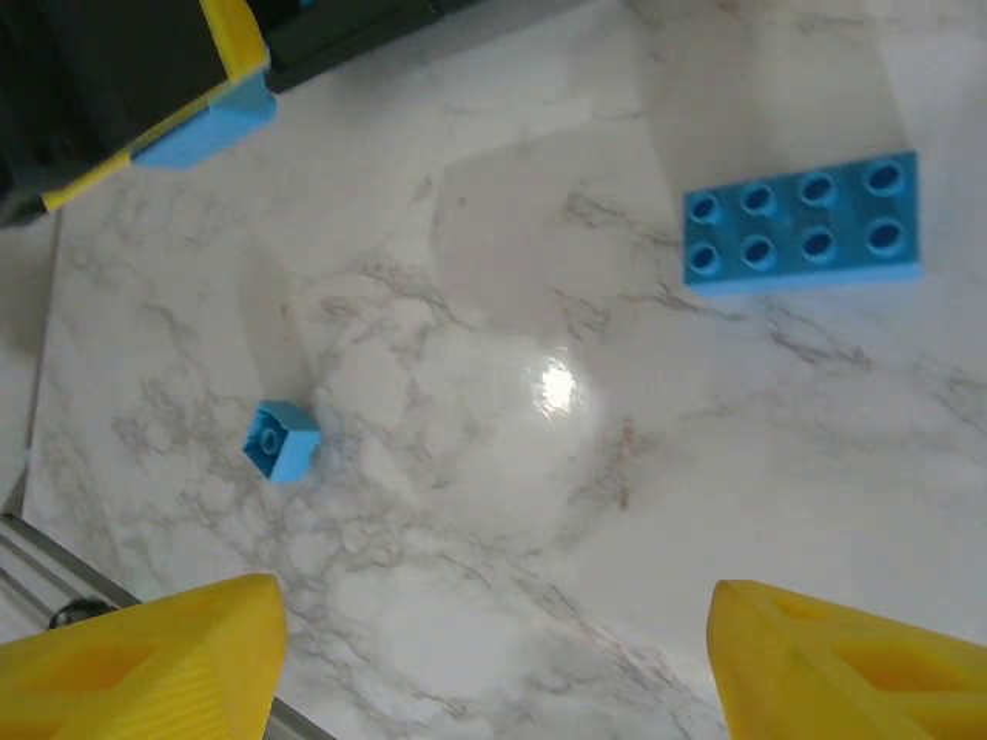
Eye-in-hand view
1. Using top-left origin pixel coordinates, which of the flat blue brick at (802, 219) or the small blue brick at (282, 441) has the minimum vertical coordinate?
the flat blue brick
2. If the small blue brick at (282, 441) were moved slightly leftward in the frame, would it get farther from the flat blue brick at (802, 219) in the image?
yes
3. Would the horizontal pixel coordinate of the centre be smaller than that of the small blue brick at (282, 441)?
no
